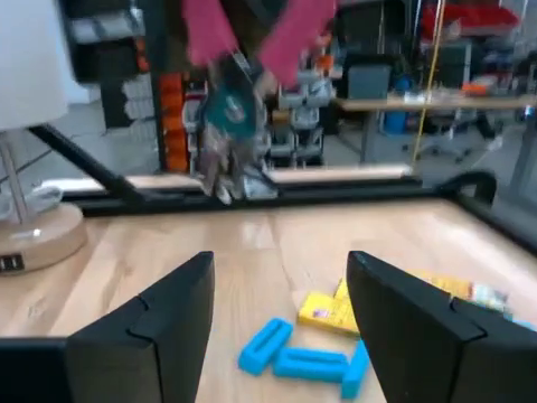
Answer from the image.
the blue eraser at (257,354) - width: 2.3 cm
